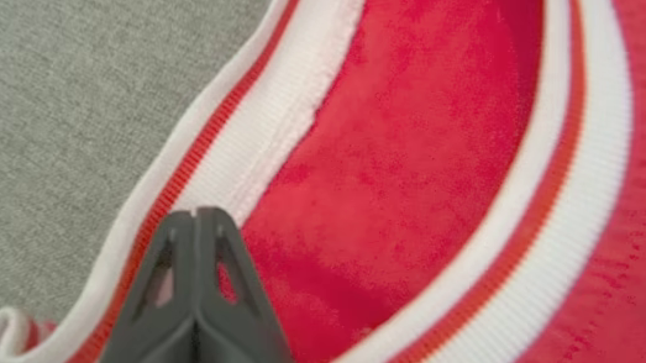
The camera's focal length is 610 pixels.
How far from the camera would you say the surface at <405, 45> is in cm? Tell me briefly.

12.2 centimeters, roughly.

Please report the distance between the lens and the surface at <486, 166>. (in cm) Tell me briefly.

Estimated at 11.5 centimeters.

Depth reading at the surface at <257, 184> in cm? Tell me briefly.

11.4 centimeters or so.

distance camera the surface at <542, 316>
(in cm) Tell me briefly.

10.4 centimeters, roughly.

what depth is the surface at <85, 22> at
(in cm) Tell me briefly.

Its depth is about 15.7 centimeters.

From the camera, how far is the surface at <532, 109> in cm? Tell me briefly.

I'd say 11.1 centimeters.

How far away does the surface at <567, 195> sit from the point where this was shot in cm? Tell me briefly.

Around 10.7 centimeters.

